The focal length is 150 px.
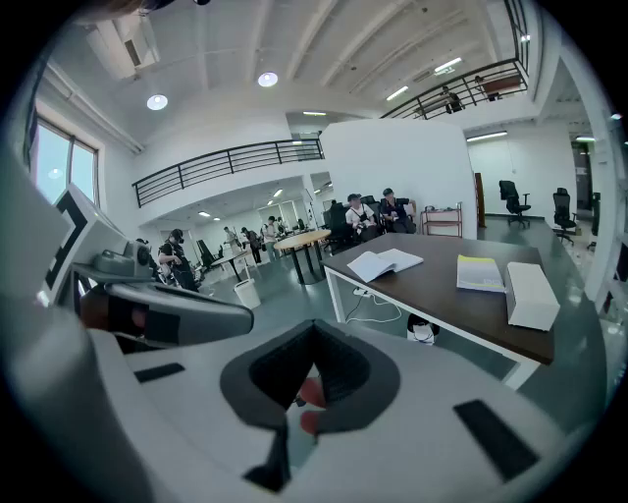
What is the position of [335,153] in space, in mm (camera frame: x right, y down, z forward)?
(672, -2925, 4128)

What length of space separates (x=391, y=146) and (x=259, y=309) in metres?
3.955

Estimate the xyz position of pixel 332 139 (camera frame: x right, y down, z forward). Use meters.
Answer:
(0.580, -3.376, 3.975)

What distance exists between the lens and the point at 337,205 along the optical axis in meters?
3.601

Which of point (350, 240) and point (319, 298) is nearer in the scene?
point (319, 298)

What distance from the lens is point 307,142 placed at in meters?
4.722

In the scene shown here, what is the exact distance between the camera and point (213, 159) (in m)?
3.422

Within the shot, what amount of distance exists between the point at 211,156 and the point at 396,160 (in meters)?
4.855

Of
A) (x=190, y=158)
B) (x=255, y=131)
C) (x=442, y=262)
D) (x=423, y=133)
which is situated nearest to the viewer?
(x=442, y=262)

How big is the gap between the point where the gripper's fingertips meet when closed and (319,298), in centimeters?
204.3

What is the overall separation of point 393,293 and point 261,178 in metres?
4.595

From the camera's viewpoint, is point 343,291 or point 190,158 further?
point 190,158

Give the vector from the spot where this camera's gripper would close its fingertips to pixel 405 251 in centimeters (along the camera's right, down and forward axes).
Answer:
(59.8, -2.8, 75.4)

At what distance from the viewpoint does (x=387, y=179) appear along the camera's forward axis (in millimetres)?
2941

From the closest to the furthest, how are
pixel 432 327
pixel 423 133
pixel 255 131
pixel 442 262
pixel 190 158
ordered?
pixel 442 262, pixel 432 327, pixel 423 133, pixel 190 158, pixel 255 131

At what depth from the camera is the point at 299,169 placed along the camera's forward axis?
4448 mm

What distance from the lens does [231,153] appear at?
3.660 m

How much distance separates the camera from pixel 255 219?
6242mm

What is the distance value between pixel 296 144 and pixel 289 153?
15.71 inches

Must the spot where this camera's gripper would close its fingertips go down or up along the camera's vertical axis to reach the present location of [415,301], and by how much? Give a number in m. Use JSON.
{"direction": "down", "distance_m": 0.136}

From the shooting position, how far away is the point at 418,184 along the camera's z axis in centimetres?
237.5

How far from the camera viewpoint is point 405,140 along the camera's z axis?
2234 mm

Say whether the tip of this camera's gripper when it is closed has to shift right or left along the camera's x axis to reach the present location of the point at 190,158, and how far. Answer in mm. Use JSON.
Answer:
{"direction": "left", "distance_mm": 3548}

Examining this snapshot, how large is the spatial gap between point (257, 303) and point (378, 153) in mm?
3878

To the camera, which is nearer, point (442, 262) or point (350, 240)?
point (442, 262)

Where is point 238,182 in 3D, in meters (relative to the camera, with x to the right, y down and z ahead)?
(-2.159, -1.908, 3.836)

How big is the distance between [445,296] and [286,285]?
2577 mm
